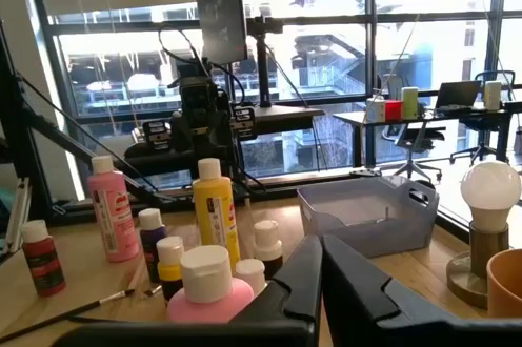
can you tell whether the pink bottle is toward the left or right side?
Left
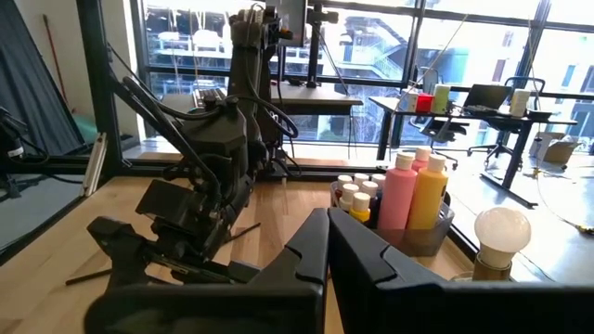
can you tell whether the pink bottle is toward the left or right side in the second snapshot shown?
Right
